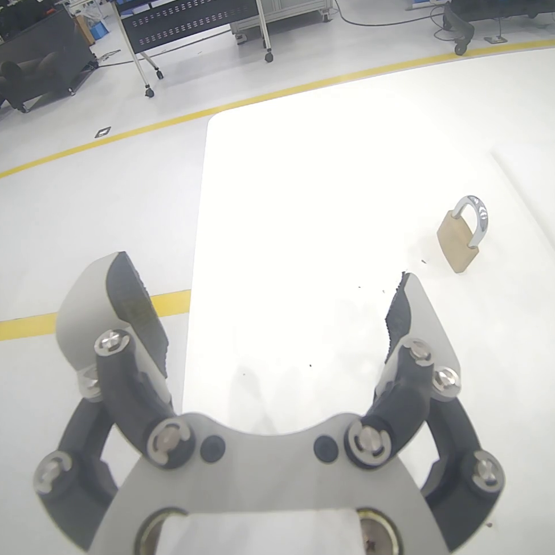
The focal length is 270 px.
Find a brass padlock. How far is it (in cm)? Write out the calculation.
Pixel: (458, 244)
Edges: (442, 222), (479, 241)
Apparent size = √((479 - 442)² + (241 - 222)²) = 42 px
Actual size ≈ 3.4 cm
Depth = focal length · actual size / apparent size = 270 · 3.4 / 42 = 21.9 cm
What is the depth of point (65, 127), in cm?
228.7
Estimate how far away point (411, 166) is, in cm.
30.2
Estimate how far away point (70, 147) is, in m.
2.027
